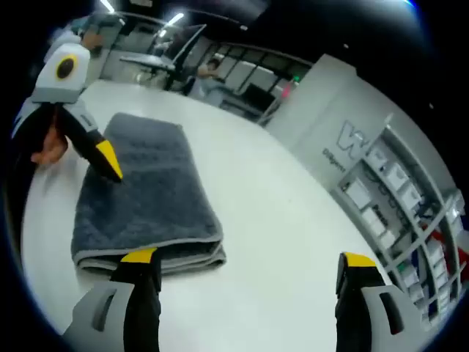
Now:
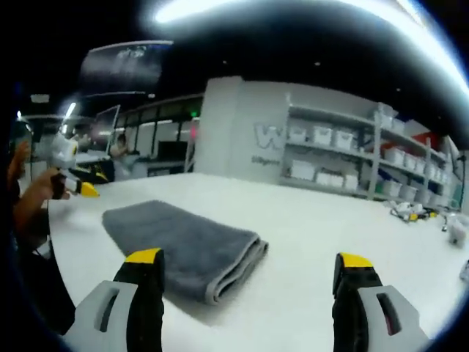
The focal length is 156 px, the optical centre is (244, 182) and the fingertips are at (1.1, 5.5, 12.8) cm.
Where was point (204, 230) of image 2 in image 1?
[177, 185]
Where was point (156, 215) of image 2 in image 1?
[156, 141]
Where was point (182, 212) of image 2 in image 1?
[185, 152]
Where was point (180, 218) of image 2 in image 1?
[173, 156]
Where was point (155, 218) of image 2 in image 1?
[152, 142]
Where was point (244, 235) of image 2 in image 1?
[207, 225]
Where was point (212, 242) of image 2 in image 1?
[165, 207]
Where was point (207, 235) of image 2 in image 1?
[172, 193]
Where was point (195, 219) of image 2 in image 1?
[185, 167]
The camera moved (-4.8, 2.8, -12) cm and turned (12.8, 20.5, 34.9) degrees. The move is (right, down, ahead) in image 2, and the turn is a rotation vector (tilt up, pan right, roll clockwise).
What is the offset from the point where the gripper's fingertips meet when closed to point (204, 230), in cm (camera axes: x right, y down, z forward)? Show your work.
In image 1: (177, 185)
Lens distortion: small
Corrected for the turn = (177, 185) rotated by (-12.8, -20.5, -34.9) degrees = (123, 296)
Parallax in x = 123 - 204 = -81 px
Pixels from centre = 123 - 244 = -121 px
Depth = (focal length * move right - pixels from centre * move ahead) / parallax = (156 * (-4.8) - (-121) * (-12)) / (-81) = (-748.8 - 1452) / (-81) = -2200.8 / (-81) = 27.2 cm
Right of the camera: about -7.5 cm
Down from the camera: about 8.8 cm
From the fingertips = (right, down, depth) - fingertips = (-7.5, 8.8, 27.2) - (1.1, 5.5, 12.8) = (-8.6, 3.3, 14.4) cm
Would the fingertips close on that exact spot? no
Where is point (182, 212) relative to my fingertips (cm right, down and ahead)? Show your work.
In image 1: (185, 152)
Lens distortion: small
Corrected for the turn = (185, 152) rotated by (-12.8, -20.5, -34.9) degrees = (112, 251)
Parallax in x = 112 - 182 = -70 px
Pixels from centre = 112 - 244 = -132 px
Depth = (focal length * move right - pixels from centre * move ahead) / parallax = (156 * (-4.8) - (-132) * (-12)) / (-70) = (-748.8 - 1584) / (-70) = -2332.8 / (-70) = 33.3 cm
Right of the camera: about -14.4 cm
Down from the camera: about 6.7 cm
From the fingertips = (right, down, depth) - fingertips = (-14.4, 6.7, 33.3) - (1.1, 5.5, 12.8) = (-15.5, 1.2, 20.5) cm
Would the fingertips close on that exact spot? no
